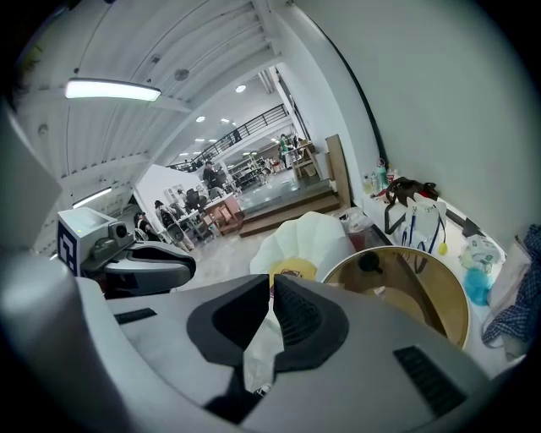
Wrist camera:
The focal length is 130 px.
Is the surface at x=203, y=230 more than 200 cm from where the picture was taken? yes
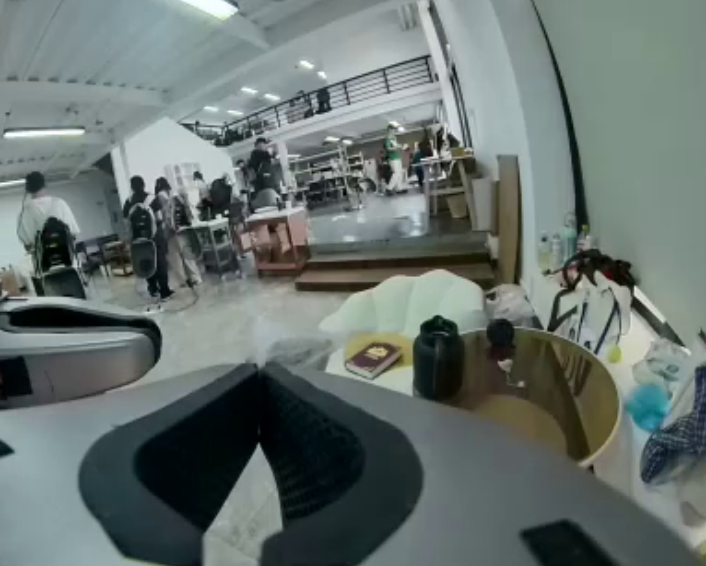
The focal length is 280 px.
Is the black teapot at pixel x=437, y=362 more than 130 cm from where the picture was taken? no
